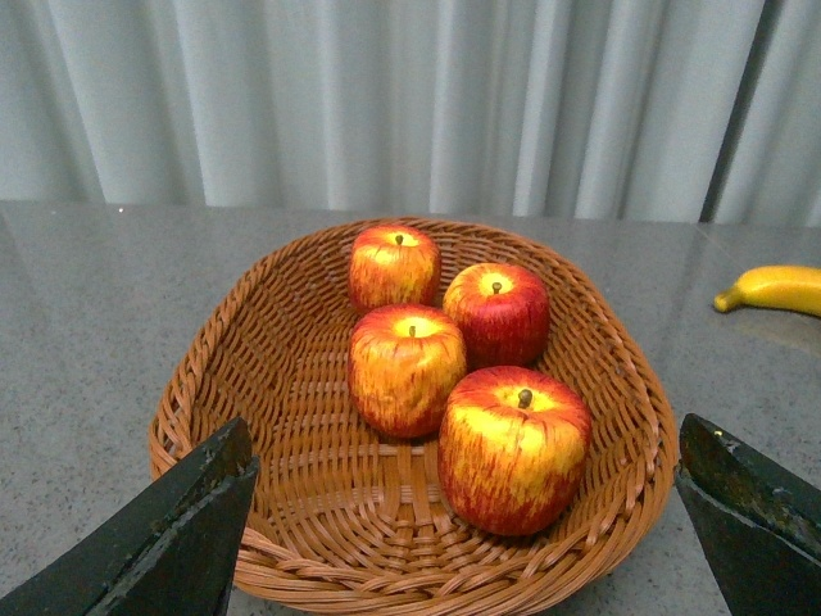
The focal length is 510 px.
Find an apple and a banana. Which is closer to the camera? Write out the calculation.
Apple: at (515, 430), depth ~ 20.2 cm
Banana: at (783, 288), depth ~ 44.4 cm
Compare the depths: 20.2 < 44.4
Closer: apple
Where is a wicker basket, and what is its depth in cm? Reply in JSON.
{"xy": [352, 531], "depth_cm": 23.6}
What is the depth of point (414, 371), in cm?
25.9
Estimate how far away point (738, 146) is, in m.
0.62
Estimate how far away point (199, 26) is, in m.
0.56
